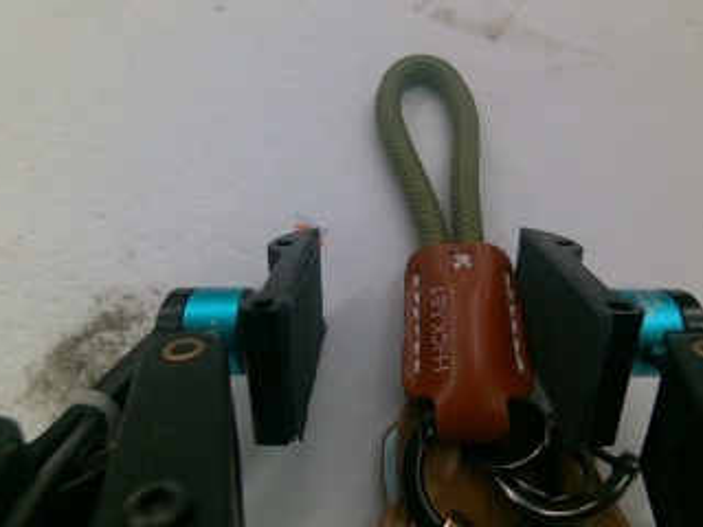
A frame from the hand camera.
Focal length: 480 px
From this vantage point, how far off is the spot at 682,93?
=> 5.4 inches
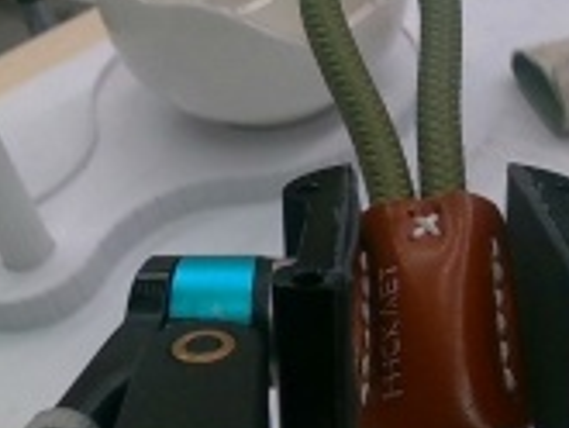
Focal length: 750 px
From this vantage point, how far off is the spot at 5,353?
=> 11.3 inches
